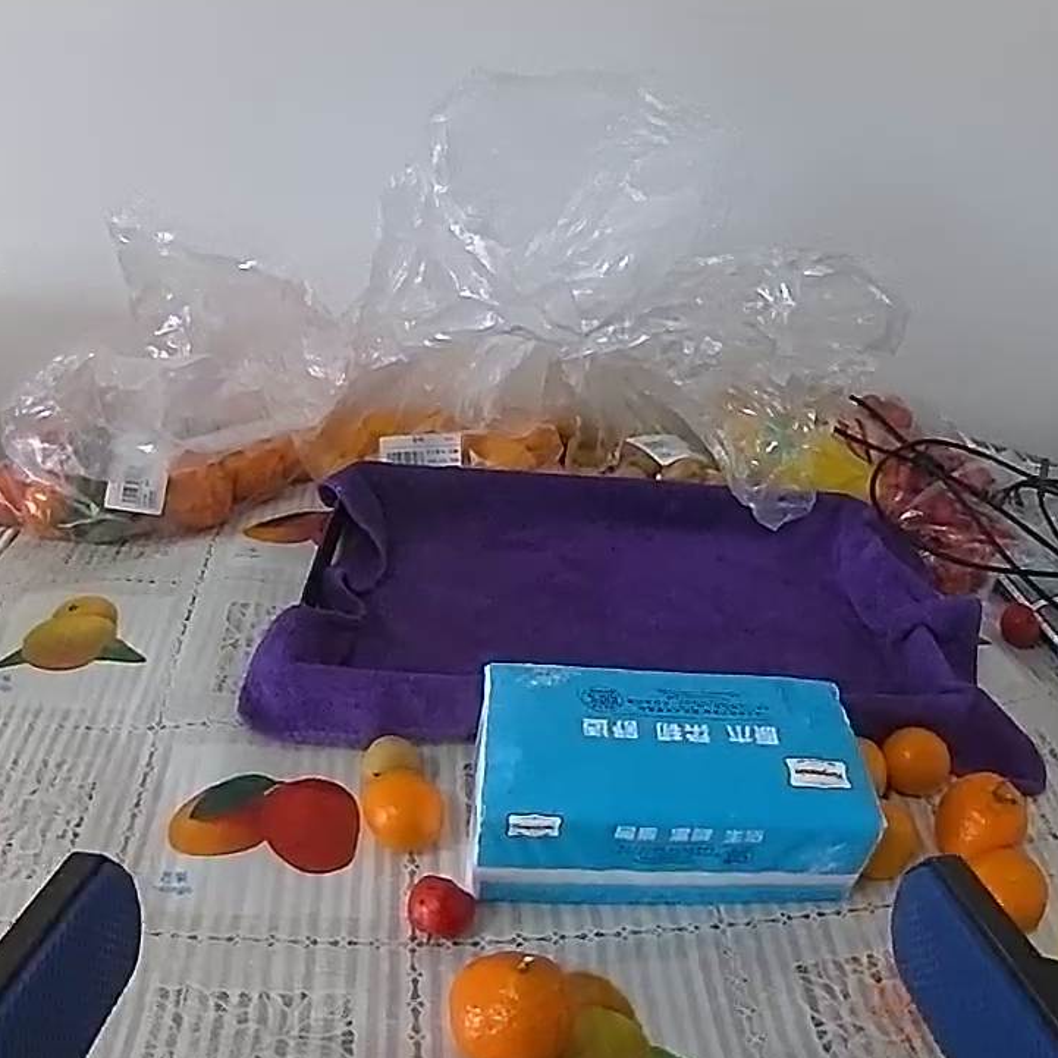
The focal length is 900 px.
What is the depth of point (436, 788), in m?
0.392
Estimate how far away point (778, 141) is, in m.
0.585
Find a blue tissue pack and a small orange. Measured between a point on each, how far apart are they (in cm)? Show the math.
Blue tissue pack: pixel (619, 787), depth ≈ 32.0 cm
Small orange: pixel (913, 753), depth ≈ 38.9 cm
Gap across the image ≈ 14.8 cm
Depth gap = 38.9 - 32.0 = 6.9 cm
Distance = sqrt(gap across the image^2 + depth gap^2) = sqrt(14.8^2 + 6.9^2) = 16.3 cm
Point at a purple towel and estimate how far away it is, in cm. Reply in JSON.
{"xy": [448, 574], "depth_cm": 52.2}
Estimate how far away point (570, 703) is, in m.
0.353
